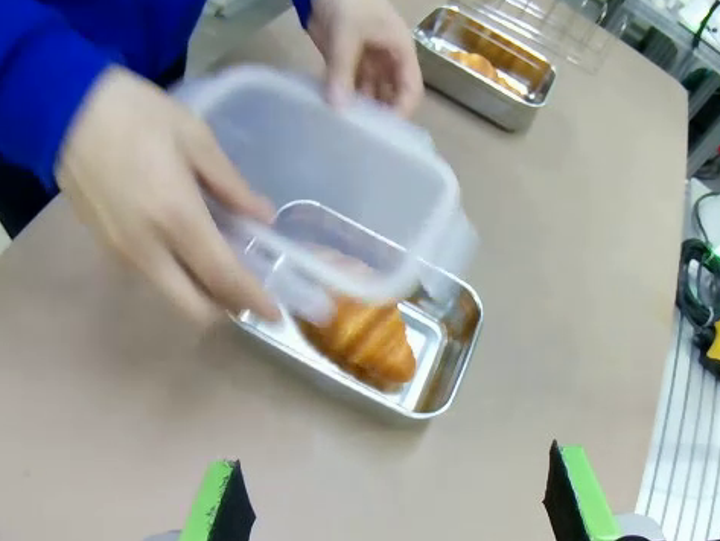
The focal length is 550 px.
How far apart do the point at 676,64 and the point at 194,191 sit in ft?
6.387

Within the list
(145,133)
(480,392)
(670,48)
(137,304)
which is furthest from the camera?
(670,48)

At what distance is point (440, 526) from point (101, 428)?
0.262 m

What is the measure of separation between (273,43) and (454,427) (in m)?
0.486

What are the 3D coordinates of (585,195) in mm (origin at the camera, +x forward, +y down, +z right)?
(629, -93, 272)

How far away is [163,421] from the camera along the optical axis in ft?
1.230

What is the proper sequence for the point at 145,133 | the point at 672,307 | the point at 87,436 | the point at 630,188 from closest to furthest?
the point at 145,133
the point at 87,436
the point at 672,307
the point at 630,188

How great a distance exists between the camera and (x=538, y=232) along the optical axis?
57.1cm

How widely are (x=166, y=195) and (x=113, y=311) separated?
0.584 feet

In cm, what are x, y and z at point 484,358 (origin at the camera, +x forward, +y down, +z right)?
(47.1, 7.7, 10.9)

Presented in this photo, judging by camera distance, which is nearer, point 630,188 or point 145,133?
point 145,133

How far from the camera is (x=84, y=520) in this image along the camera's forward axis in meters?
0.321

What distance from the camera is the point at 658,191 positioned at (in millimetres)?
685

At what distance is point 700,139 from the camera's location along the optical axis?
1870mm

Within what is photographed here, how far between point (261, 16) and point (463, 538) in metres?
2.276

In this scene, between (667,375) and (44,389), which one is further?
(667,375)

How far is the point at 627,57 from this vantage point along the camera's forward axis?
0.882m

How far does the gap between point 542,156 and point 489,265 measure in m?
0.203

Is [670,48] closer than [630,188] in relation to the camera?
No

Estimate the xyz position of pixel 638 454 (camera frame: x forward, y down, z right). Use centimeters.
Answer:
(45.8, 17.3, 26.4)

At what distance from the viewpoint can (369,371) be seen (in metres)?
0.419

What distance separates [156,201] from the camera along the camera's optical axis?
0.898ft

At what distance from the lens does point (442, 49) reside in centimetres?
69.4
